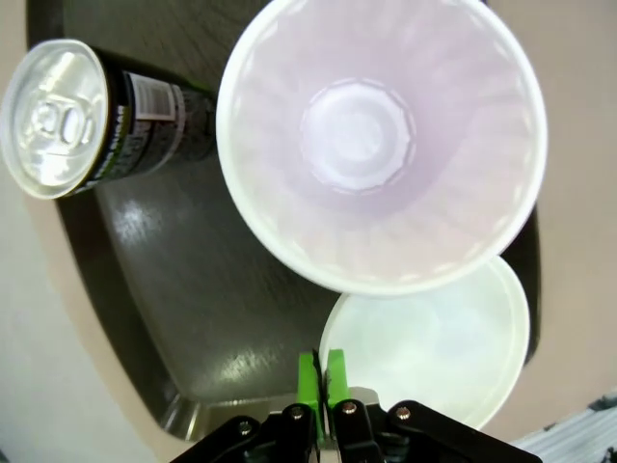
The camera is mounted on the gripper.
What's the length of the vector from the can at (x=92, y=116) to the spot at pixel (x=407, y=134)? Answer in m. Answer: 0.161 meters
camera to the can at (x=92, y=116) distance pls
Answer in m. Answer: 0.091 meters
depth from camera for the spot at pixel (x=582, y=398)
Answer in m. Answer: 0.250 meters
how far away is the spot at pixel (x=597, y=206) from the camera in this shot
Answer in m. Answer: 0.205 meters
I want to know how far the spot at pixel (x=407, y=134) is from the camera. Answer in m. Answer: 0.189 meters
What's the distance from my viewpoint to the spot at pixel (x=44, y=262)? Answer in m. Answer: 0.214 meters
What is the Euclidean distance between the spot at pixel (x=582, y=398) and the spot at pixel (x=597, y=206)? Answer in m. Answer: 0.205 meters
